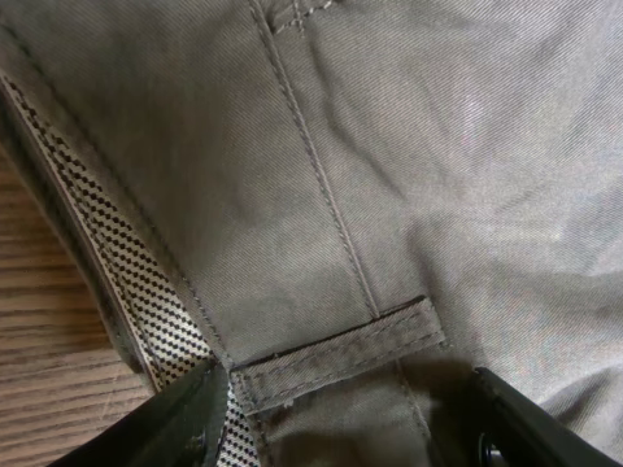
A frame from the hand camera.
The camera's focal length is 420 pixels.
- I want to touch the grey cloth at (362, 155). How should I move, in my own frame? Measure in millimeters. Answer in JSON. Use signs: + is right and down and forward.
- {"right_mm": 4, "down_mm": -47, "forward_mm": 21}
